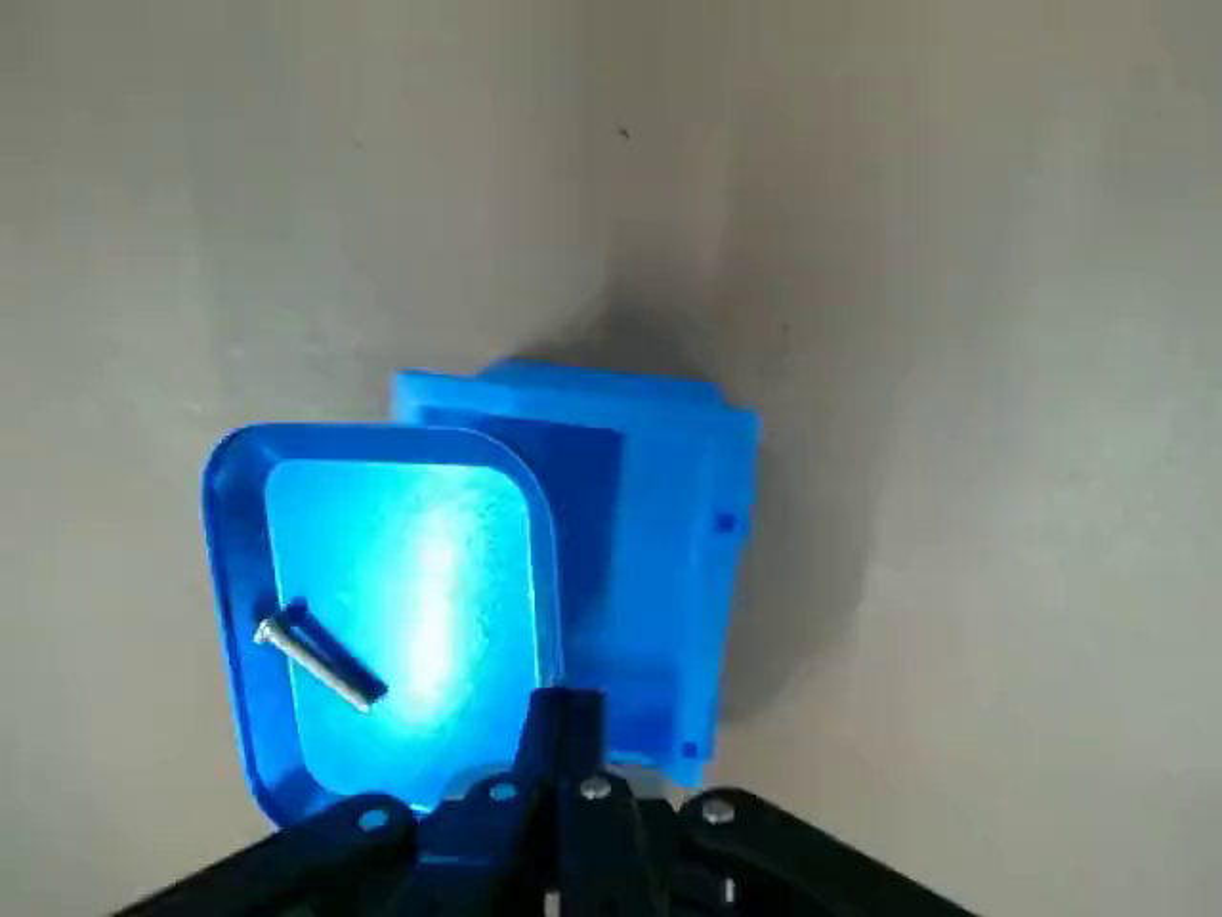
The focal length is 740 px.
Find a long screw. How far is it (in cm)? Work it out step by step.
Position in the image: (319, 665)
Opposite edges: (259, 626), (373, 702)
Apparent span = sqrt((373 - 259)^2 + (702 - 626)^2) = 137 px
Actual span: about 3.9 cm
Depth = focal length * actual span / apparent span = 740 * 3.9 / 137 = 21.1 cm
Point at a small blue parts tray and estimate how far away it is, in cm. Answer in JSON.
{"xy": [411, 575], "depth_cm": 19.0}
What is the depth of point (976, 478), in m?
0.287
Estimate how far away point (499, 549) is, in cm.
18.2
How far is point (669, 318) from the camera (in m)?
0.285
